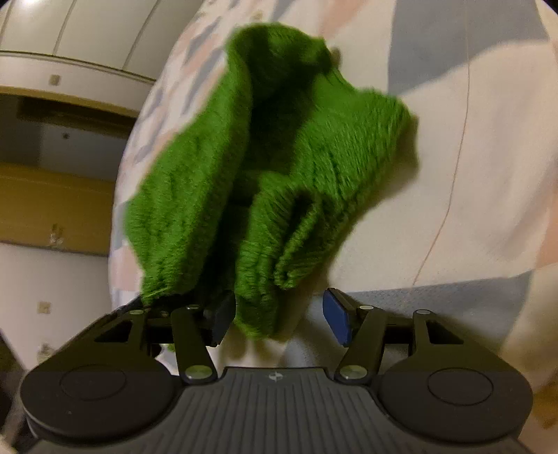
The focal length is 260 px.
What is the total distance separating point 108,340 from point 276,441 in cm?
6.4

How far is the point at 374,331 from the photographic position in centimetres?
7.7

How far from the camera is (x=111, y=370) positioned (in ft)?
0.163

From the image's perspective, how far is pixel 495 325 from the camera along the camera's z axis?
78 mm

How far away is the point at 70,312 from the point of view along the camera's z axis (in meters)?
1.334

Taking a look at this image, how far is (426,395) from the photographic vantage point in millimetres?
44

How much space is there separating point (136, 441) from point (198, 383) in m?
0.023

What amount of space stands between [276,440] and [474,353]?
5.9cm

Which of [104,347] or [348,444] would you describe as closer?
[348,444]

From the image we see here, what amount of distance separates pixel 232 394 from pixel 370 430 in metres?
0.031

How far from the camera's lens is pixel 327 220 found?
0.127 meters

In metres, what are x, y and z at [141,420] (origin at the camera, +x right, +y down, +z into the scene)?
(-0.027, 0.036, 0.037)

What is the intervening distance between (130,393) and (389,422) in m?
0.056

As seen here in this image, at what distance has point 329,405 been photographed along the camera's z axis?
1.83 inches

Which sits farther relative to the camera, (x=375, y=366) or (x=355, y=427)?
(x=375, y=366)

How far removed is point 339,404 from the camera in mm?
47

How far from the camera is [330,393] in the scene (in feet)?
0.166

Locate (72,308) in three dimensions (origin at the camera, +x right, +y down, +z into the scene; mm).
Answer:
(-1445, 493, 1362)

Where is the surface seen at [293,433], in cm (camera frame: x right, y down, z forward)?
(0.3, 3.7, 3.9)

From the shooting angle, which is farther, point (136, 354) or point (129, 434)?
point (136, 354)

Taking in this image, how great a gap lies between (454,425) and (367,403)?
2.1cm
